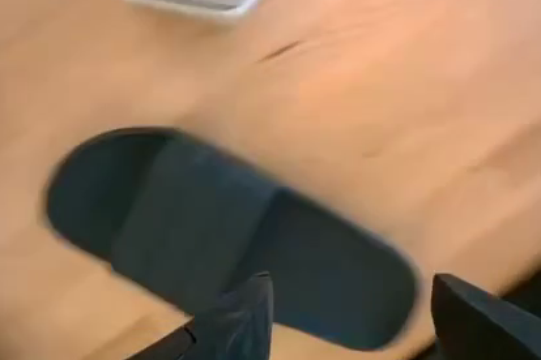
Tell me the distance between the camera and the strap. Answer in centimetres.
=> 26.0 cm
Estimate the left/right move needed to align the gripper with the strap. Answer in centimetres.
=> left by 7.3 cm
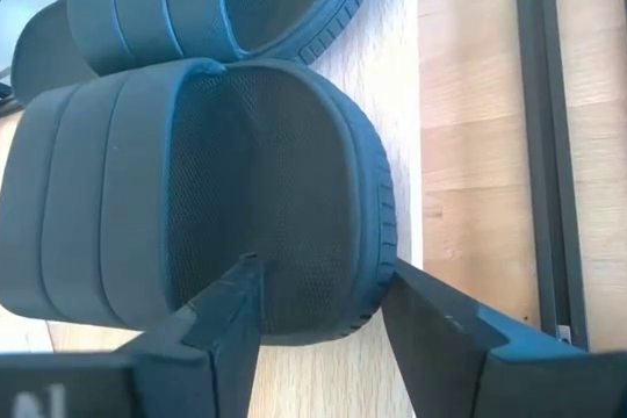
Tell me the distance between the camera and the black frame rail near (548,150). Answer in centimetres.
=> 22.5 cm
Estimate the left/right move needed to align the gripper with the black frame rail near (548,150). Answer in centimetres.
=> right by 14.3 cm
